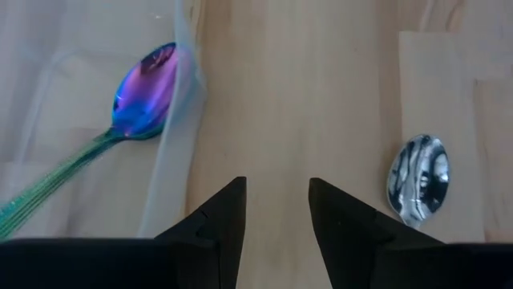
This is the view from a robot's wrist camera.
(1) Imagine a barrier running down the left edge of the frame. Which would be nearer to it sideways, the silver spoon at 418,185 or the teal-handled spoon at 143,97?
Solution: the teal-handled spoon
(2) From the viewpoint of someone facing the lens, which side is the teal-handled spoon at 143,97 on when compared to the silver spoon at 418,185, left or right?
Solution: right
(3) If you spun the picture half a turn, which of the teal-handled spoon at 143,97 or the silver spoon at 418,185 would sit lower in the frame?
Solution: the teal-handled spoon
